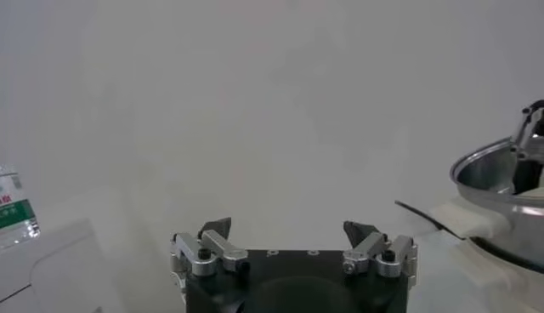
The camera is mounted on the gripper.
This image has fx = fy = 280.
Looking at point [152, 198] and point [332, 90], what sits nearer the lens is point [332, 90].
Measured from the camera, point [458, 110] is 62 cm away.
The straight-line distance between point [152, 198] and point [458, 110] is 77 cm.
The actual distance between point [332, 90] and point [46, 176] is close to 80 cm.
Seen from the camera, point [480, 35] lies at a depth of 59 cm.
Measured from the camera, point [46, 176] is 77 cm away.
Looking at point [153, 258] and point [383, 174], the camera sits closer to point [383, 174].
